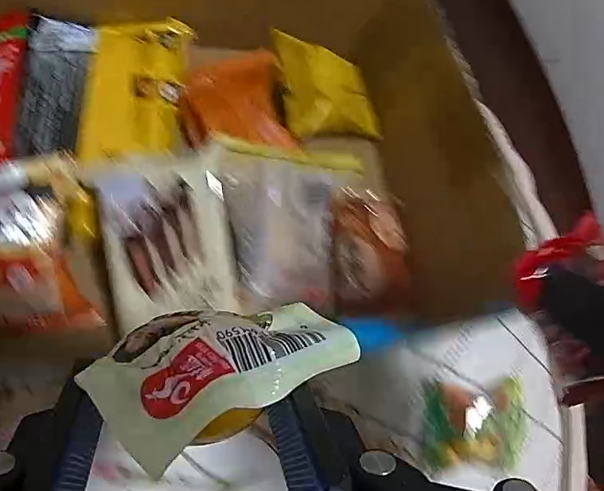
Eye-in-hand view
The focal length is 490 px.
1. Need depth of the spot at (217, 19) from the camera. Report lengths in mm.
I'd say 320 mm.
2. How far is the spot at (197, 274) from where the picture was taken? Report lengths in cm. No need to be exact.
Somewhere near 24 cm.
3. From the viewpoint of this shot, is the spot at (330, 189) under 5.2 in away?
no
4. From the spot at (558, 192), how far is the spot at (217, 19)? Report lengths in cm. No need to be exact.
~166 cm
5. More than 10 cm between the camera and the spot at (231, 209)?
yes
